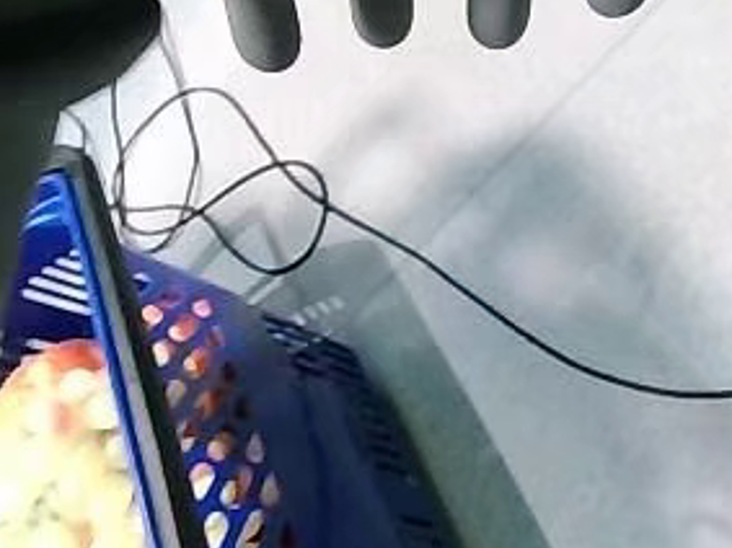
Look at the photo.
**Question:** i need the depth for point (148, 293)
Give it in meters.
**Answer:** 0.500

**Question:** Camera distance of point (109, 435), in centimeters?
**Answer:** 46.3

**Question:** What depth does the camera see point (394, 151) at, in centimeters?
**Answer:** 85.3

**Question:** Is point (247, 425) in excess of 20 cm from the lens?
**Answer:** Yes

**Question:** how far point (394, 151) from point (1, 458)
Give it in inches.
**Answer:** 19.1

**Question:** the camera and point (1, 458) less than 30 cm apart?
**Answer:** No

